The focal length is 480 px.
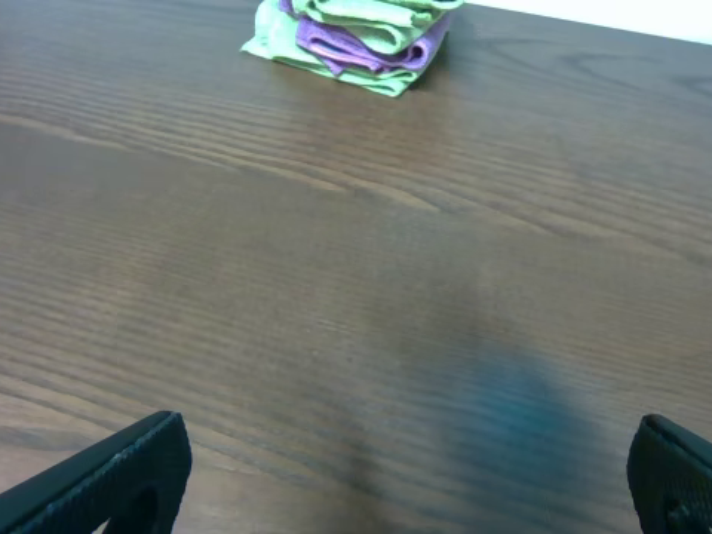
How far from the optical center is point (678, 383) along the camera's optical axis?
230 millimetres

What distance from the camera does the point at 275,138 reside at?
0.359m

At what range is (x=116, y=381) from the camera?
9.26 inches

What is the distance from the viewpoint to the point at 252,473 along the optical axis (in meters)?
0.207

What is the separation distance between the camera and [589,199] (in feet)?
1.052

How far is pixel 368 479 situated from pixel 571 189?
0.241m

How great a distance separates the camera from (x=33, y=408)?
22.7 cm

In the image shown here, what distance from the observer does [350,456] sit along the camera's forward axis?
21.1cm

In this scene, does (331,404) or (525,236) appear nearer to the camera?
(331,404)

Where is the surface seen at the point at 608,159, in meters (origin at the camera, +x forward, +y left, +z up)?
(0.350, -0.194, 0.083)

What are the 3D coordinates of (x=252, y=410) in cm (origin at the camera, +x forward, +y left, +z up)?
(22.5, 4.6, -6.5)

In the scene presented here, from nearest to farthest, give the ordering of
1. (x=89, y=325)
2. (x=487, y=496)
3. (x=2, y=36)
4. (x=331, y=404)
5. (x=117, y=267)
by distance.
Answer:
(x=487, y=496) → (x=331, y=404) → (x=89, y=325) → (x=117, y=267) → (x=2, y=36)

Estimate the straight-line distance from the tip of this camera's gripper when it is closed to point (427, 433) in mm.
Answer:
131

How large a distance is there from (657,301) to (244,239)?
0.808ft

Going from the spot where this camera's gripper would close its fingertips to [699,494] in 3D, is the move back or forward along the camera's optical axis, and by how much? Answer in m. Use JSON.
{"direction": "back", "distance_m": 0.027}

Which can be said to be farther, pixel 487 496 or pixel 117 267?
pixel 117 267

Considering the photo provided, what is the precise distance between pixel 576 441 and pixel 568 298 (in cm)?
8.4

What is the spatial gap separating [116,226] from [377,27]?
21.5 centimetres

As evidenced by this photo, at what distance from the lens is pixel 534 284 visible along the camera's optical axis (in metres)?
0.272

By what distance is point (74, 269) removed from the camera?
27.9cm

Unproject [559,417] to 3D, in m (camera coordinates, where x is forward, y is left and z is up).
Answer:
(0.220, -0.097, -0.072)

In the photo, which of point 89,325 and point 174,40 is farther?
point 174,40

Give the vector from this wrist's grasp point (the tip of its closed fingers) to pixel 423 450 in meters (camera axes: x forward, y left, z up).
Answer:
(0.117, -0.021, -0.048)

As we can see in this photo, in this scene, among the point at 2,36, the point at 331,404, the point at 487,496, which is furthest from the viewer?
the point at 2,36

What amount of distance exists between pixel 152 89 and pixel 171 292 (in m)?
0.210

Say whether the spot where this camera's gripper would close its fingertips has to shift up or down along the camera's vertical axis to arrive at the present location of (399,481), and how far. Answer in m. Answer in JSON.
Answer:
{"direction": "down", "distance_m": 0.057}

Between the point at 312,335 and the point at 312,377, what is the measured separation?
2.3cm
